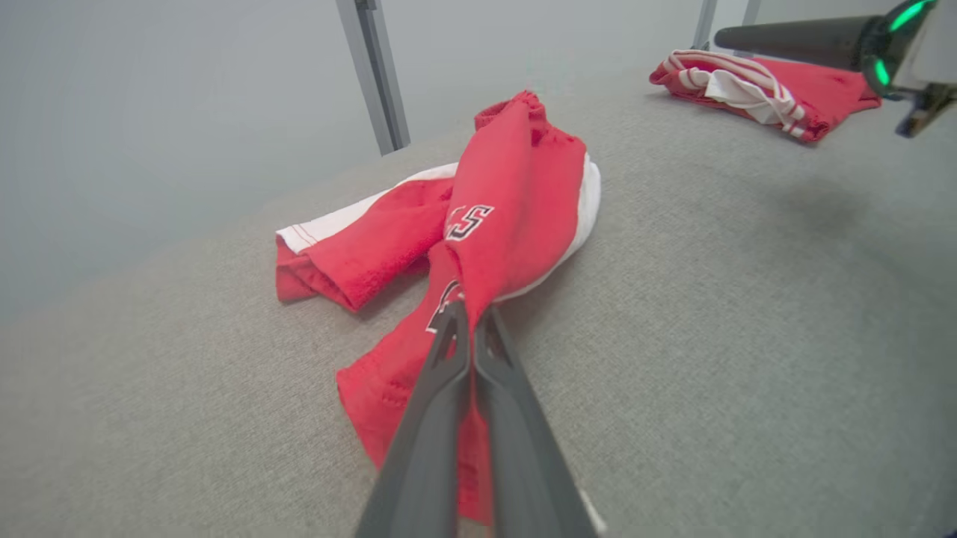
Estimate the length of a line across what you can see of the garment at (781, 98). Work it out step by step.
True size ≈ 20.3 cm
Edge pixels: (649, 76), (857, 111)
Size in pixels = √((857 − 649)² + (111 − 76)²) = 211 px
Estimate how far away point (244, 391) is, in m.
0.188
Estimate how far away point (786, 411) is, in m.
0.164
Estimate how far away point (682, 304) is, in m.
0.205
